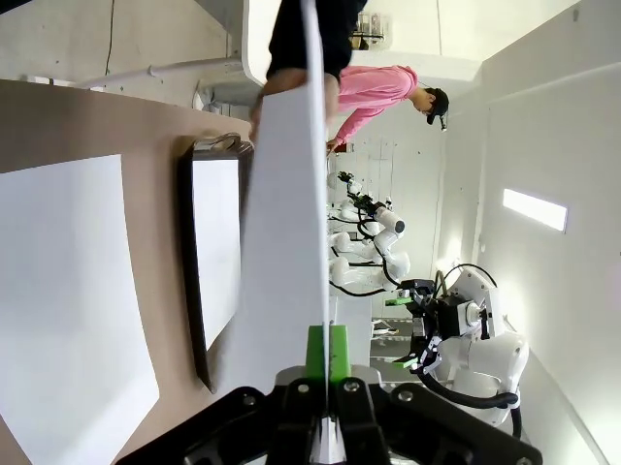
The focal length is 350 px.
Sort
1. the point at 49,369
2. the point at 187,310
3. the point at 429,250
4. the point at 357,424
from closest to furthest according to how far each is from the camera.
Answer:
the point at 357,424, the point at 49,369, the point at 187,310, the point at 429,250

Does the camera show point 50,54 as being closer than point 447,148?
Yes

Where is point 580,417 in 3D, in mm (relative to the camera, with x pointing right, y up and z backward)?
(1846, -1232, -1615)

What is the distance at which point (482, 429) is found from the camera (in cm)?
7.7

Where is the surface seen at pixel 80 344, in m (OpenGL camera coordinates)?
(-0.201, -0.096, -0.252)

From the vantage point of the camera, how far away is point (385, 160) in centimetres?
502.8

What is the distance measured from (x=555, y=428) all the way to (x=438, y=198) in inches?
143.84

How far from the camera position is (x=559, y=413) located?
186.7 centimetres

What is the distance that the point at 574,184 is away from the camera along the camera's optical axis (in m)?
1.963

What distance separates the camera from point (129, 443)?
0.308 metres

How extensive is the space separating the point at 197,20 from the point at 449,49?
329.9 cm

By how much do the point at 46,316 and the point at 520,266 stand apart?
3344 millimetres

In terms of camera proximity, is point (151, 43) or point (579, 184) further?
point (579, 184)

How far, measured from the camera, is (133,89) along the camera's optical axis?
5.124 ft

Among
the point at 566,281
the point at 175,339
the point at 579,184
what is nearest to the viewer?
the point at 175,339

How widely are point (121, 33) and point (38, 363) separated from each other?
5.726 ft

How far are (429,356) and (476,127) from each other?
3.896 metres

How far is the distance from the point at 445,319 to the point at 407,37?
15.020ft

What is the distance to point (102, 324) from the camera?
0.939 feet

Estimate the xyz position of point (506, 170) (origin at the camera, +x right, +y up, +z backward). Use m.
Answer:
(1.946, 0.641, -3.043)

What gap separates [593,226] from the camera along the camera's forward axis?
1763 mm

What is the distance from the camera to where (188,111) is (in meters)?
0.446

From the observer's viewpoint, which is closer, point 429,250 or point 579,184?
point 579,184
